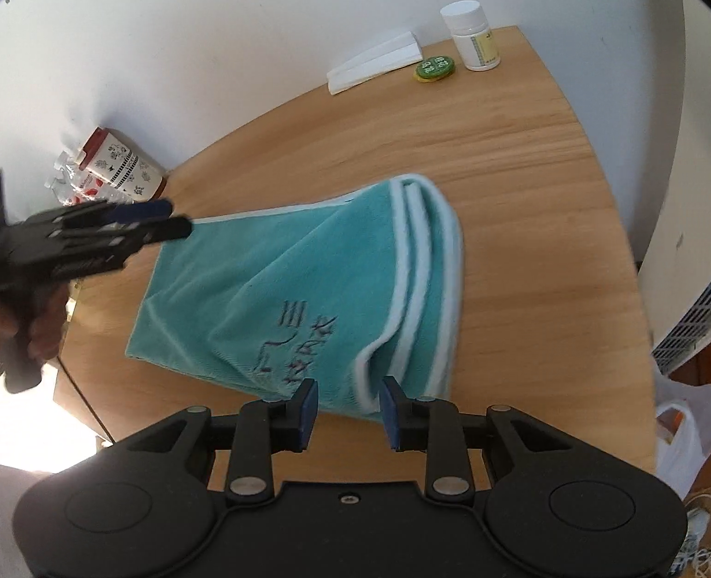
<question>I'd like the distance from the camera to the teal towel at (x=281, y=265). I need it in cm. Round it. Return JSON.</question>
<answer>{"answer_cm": 26}</answer>
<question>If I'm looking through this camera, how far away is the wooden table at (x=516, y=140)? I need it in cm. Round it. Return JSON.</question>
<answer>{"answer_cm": 22}</answer>
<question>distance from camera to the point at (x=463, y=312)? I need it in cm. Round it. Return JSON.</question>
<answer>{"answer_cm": 19}</answer>
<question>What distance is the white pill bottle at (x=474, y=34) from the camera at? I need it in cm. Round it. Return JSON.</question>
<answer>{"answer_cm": 24}</answer>
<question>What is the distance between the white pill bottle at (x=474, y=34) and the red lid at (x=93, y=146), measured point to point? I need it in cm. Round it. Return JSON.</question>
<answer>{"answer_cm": 59}</answer>
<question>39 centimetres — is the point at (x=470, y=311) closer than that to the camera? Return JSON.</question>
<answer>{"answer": true}</answer>
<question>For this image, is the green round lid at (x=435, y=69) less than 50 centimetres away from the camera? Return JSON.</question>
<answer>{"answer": true}</answer>
